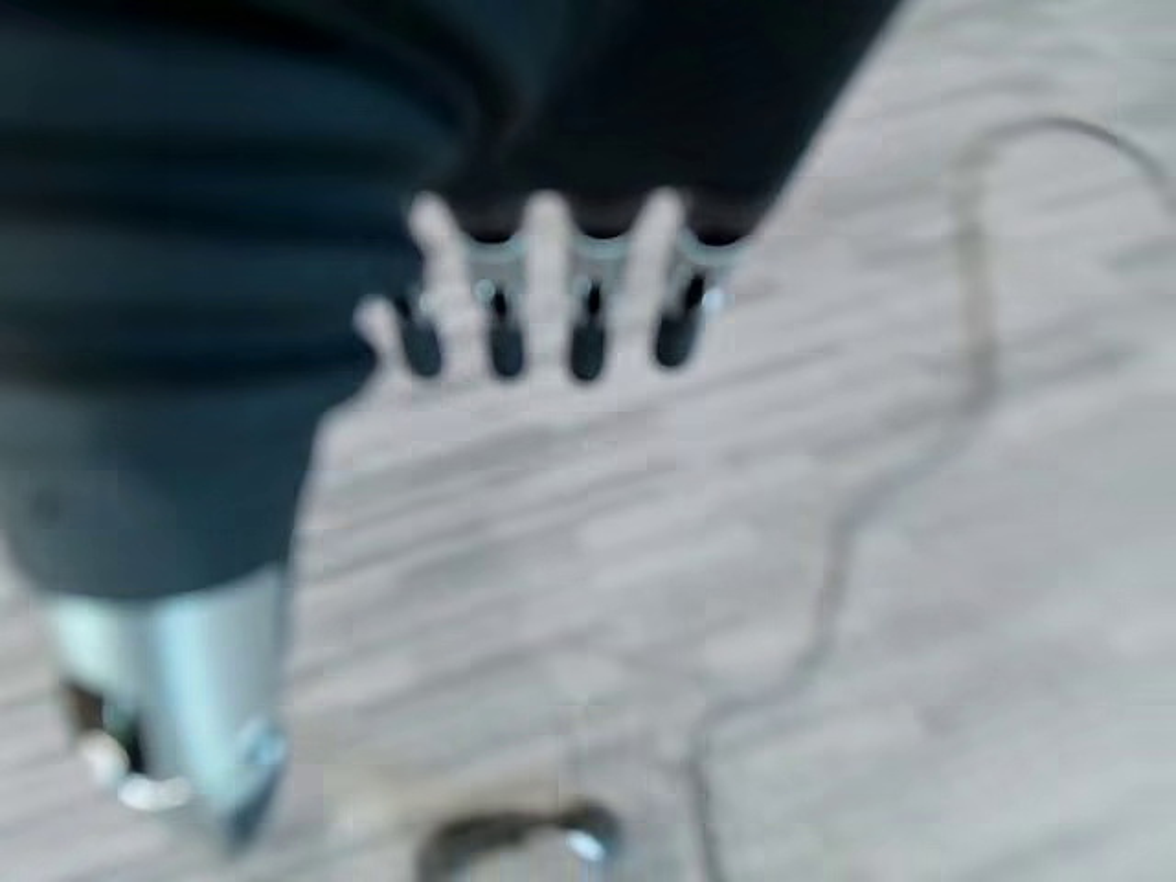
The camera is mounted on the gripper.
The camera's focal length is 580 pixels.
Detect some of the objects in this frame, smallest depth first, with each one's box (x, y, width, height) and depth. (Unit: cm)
1. black curved metal object: [415, 801, 208, 81]; 53.7 cm
2. thin gray cable: [682, 116, 494, 766]; 64.7 cm

